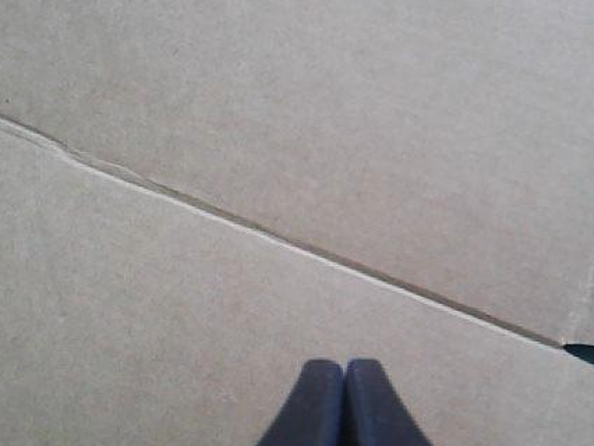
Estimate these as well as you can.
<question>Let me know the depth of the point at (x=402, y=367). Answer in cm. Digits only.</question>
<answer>21.2</answer>
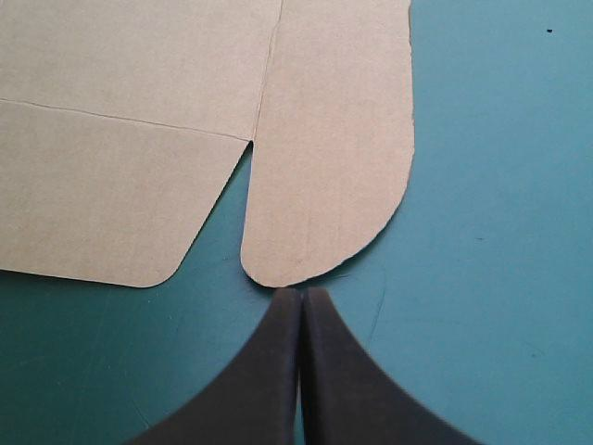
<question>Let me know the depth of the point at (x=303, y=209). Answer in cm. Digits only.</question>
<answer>26.4</answer>
